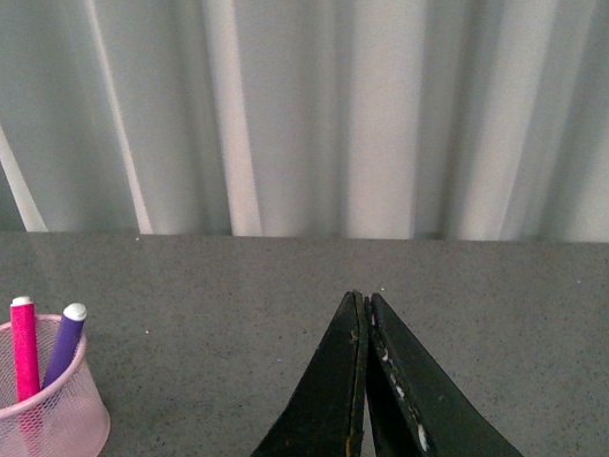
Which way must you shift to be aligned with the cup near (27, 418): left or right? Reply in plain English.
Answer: Left, no doubt.
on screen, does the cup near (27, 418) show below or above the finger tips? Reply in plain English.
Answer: The cup near (27, 418) appears below the finger tips in the photo.
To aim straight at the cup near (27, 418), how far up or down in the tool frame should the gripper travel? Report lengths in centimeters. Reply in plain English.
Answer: A correction of 19 centimeters down.
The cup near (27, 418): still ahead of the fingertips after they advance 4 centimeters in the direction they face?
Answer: Yep.
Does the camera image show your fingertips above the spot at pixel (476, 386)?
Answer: Yep.
